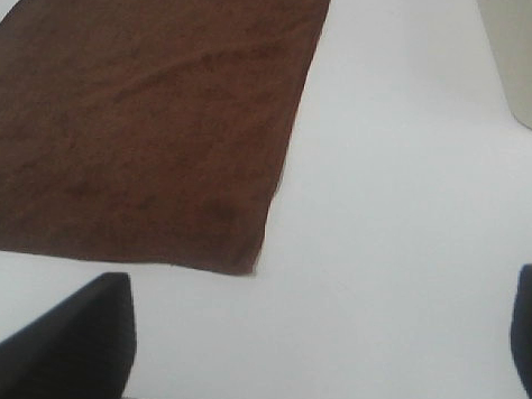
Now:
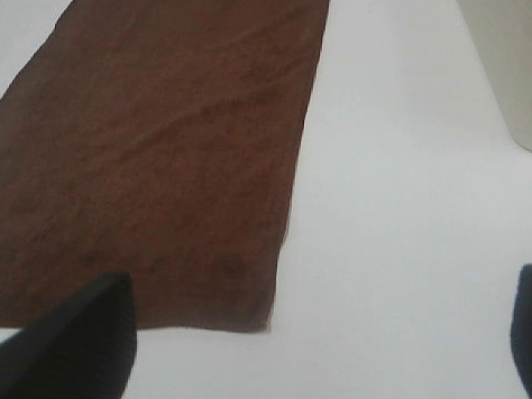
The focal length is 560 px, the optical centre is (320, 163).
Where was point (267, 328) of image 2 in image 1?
[253, 273]
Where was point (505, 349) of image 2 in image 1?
[485, 313]
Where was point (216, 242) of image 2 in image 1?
[208, 187]
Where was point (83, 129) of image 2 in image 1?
[80, 64]
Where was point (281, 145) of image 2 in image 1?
[280, 99]
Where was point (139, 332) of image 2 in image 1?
[126, 265]
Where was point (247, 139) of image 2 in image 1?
[247, 90]
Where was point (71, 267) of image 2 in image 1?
[59, 198]
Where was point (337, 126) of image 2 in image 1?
[338, 86]
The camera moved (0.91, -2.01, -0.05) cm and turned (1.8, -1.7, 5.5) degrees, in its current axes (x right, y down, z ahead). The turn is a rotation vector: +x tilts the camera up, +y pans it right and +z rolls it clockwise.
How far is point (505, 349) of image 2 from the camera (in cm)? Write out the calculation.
In image 1: (485, 313)
Lens distortion: small
Without the rotation = (485, 313) rotated by (-1.8, 1.7, -5.5) degrees = (519, 316)
Disparity in y = 316 - 349 = -33 px
Pixels from centre = 316 - 163 = 153 px
Depth = (focal length · move down - pixels from centre · move ahead) / disparity = (560 · (-2.01) - 153 · (-0.05)) / (-33) = (-1125.6 - (-7.65)) / (-33) = -1117.95 / (-33) = 33.9 cm
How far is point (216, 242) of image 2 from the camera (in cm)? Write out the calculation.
In image 1: (208, 187)
Lens distortion: small
Without the rotation = (208, 187) rotated by (-1.8, 1.7, -5.5) degrees = (229, 214)
Disparity in y = 214 - 242 = -28 px
Pixels from centre = 214 - 163 = 51 px
Depth = (focal length · move down - pixels from centre · move ahead) / disparity = (560 · (-2.01) - 51 · (-0.05)) / (-28) = (-1125.6 - (-2.55)) / (-28) = -1123.05 / (-28) = 40.1 cm
